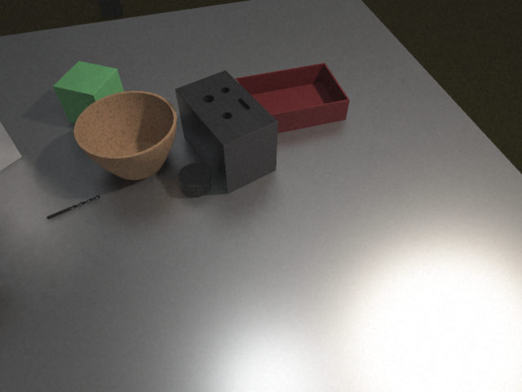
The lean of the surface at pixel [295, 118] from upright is 0°.
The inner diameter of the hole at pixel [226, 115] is 11 mm.
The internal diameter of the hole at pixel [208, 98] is 13 mm.
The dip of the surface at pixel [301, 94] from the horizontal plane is 0°.
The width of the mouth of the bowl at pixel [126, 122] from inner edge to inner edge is 101 mm.
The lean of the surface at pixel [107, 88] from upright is 0°.
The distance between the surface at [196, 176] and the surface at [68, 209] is 139 mm.
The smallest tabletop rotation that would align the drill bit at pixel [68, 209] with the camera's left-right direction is 32°.
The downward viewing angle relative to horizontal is 51°.
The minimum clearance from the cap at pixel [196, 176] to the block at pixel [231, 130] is 6 mm.
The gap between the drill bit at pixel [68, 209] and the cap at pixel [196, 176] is 87 mm.
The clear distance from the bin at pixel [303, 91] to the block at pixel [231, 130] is 6 mm.
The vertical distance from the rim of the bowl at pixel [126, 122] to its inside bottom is 56 mm.
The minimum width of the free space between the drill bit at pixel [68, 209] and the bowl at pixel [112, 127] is 28 mm.
